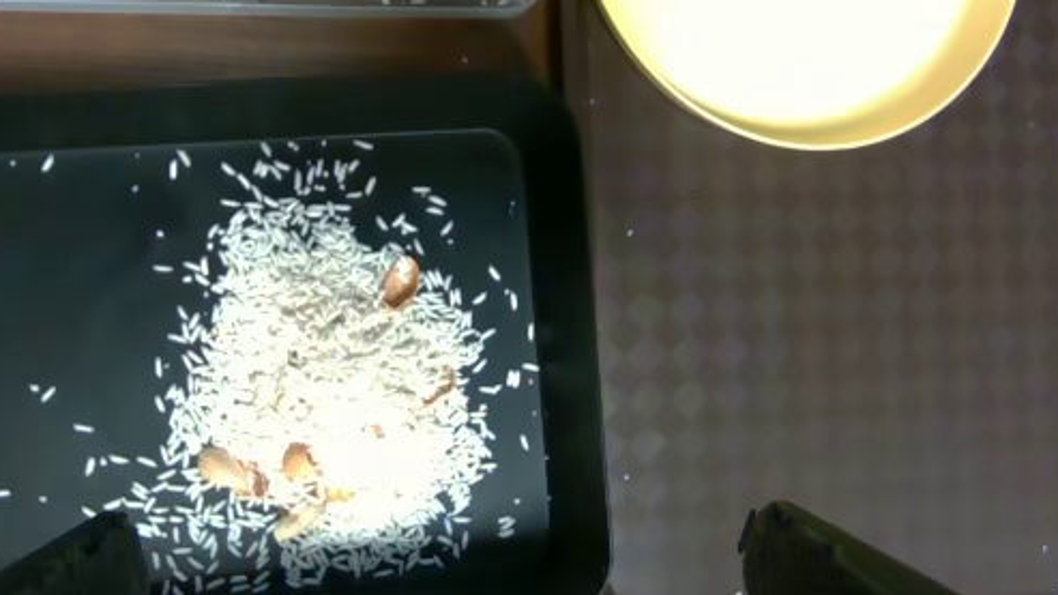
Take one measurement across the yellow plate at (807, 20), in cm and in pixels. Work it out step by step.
Actual size ≈ 15.2 cm
Opposite edges: (616, 30), (1003, 30)
Size in the image = 1003 − 616 = 387 px
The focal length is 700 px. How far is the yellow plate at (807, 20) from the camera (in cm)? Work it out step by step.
Distance from the camera = focal length × actual size / size in the image = 700 × 15.2 / 387 = 27.5 cm
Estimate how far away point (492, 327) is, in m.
0.266
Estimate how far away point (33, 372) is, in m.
0.245
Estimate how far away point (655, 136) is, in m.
0.275
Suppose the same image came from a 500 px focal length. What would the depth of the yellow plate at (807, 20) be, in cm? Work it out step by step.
Distance from the camera = focal length × actual size / size in the image = 500 × 15.2 / 387 = 19.6 cm
